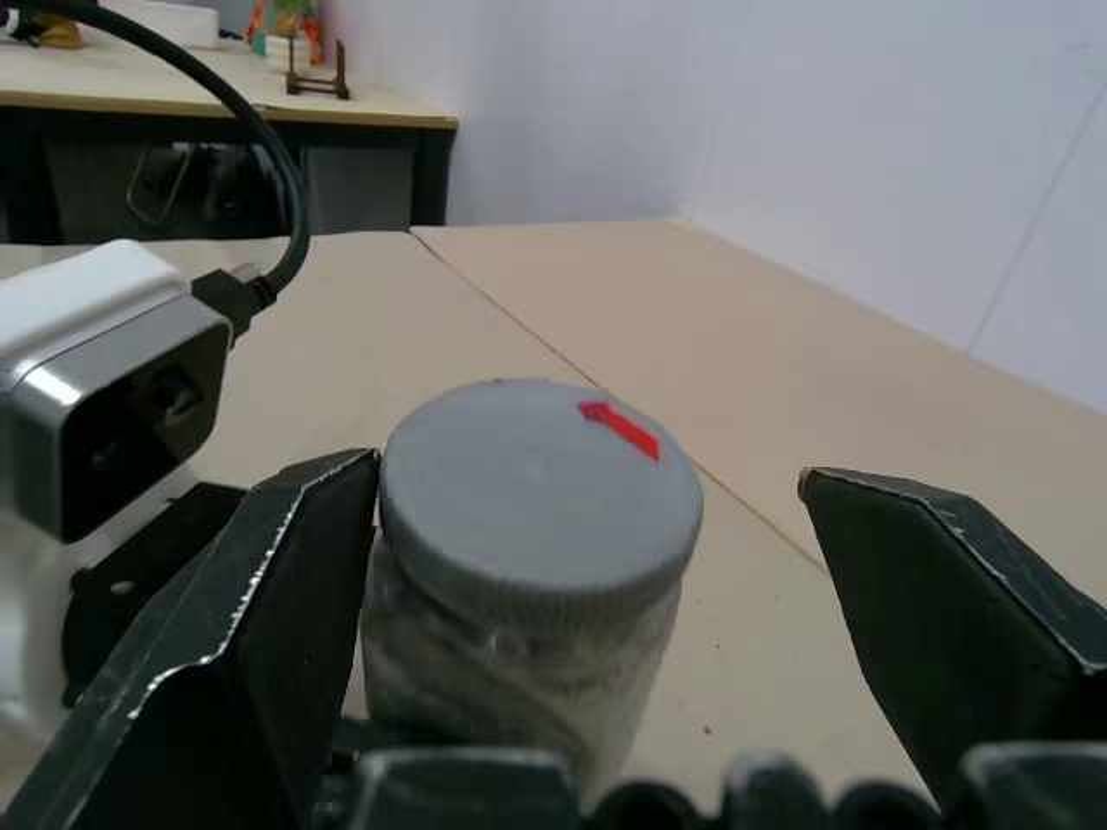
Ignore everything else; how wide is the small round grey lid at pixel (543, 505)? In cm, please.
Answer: Somewhere near 4.5 cm.
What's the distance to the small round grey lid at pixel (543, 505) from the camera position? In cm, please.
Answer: Approximately 9.2 cm.
